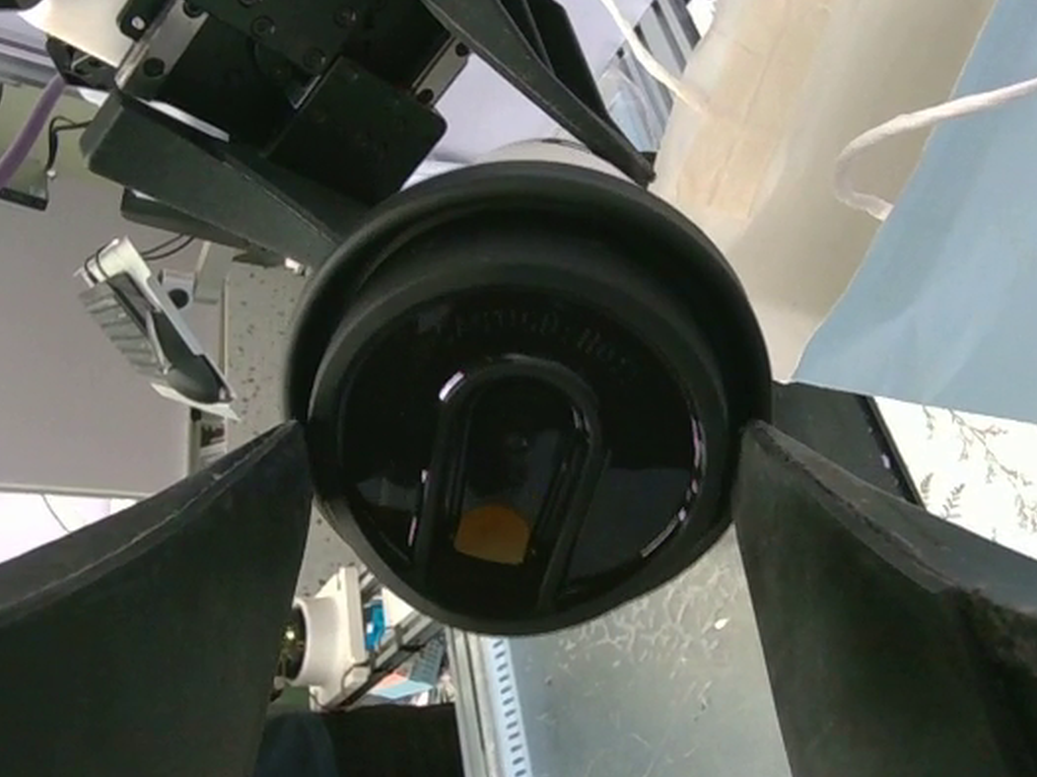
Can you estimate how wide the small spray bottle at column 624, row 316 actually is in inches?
not in frame
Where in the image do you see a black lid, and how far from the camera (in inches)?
column 531, row 399, 5.4 inches
